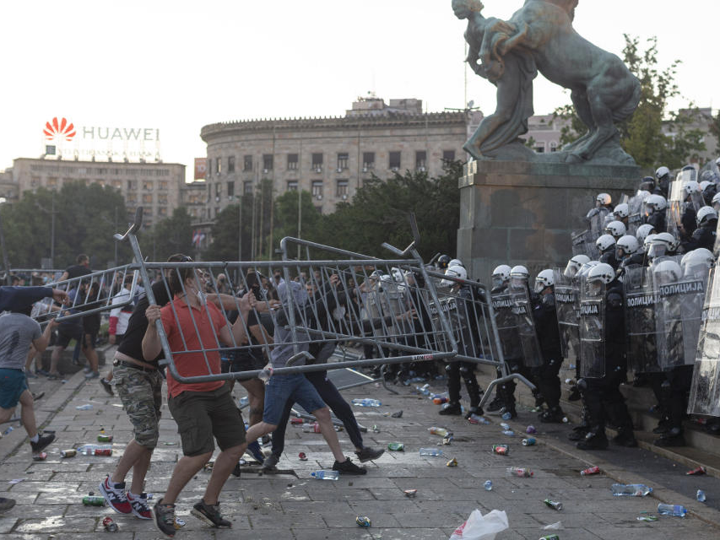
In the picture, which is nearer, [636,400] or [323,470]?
[323,470]

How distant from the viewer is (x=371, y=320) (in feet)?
23.7

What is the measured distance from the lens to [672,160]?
30536mm

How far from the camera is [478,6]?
15.0m

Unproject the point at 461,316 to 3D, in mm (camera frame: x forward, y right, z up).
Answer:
(9857, 1070, -495)

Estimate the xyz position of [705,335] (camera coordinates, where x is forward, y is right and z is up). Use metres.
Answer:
(6.61, 2.45, -0.47)

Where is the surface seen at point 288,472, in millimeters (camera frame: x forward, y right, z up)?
(8015, -615, -1734)

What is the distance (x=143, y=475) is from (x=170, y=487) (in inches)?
30.3

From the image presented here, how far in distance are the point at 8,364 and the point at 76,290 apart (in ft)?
5.43

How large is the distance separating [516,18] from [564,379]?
6168mm

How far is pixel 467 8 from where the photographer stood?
15.0 m

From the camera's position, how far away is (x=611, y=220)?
12.9m

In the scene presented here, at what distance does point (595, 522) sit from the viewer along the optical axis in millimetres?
6246

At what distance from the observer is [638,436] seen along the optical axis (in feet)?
30.6

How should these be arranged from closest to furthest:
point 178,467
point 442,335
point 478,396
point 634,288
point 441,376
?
point 178,467 → point 442,335 → point 634,288 → point 478,396 → point 441,376

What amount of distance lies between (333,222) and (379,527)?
35.9m

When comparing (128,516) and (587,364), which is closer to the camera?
(128,516)

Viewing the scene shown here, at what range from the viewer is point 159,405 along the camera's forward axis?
688 cm

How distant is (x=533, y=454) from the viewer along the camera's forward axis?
29.4 feet

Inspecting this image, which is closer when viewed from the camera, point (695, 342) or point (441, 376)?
point (695, 342)

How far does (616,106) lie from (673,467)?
8610mm

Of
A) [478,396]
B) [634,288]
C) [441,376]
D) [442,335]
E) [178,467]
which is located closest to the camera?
[178,467]

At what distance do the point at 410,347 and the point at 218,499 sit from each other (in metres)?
1.80
